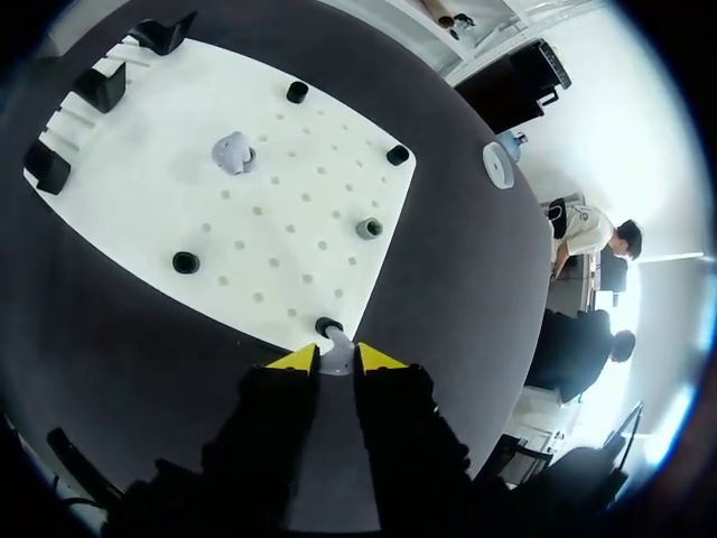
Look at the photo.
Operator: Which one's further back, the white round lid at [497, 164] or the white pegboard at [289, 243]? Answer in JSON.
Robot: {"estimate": "white round lid"}
